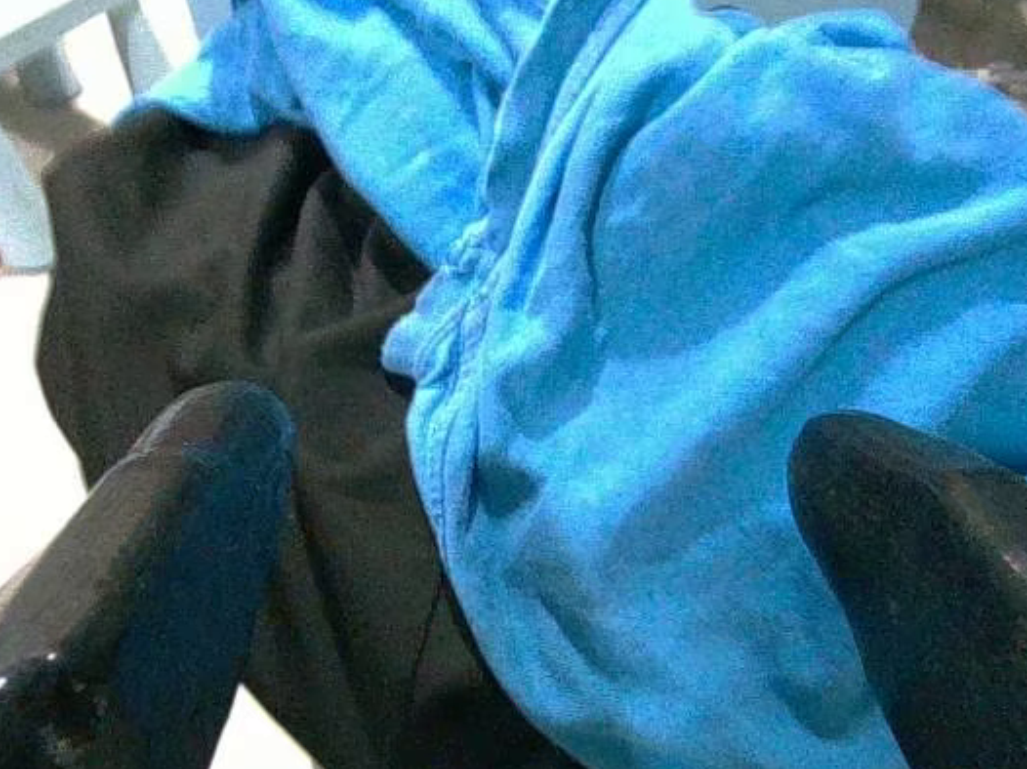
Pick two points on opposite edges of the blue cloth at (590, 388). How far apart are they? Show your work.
Actual size ≈ 13.7 cm
Endpoints: (468, 616), (786, 24)
Apparent size = √((786 - 468)² + (616 - 24)²) = 672 px
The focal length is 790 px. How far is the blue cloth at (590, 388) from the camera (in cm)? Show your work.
Distance from the camera = focal length · actual size / apparent size = 790 · 13.7 / 672 = 16.1 cm
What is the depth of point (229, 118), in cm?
25.6
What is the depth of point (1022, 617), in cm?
6.1
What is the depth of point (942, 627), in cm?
7.2
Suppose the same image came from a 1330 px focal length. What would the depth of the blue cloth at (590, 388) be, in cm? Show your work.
Distance from the camera = focal length · actual size / apparent size = 1330 · 13.7 / 672 = 27.1 cm
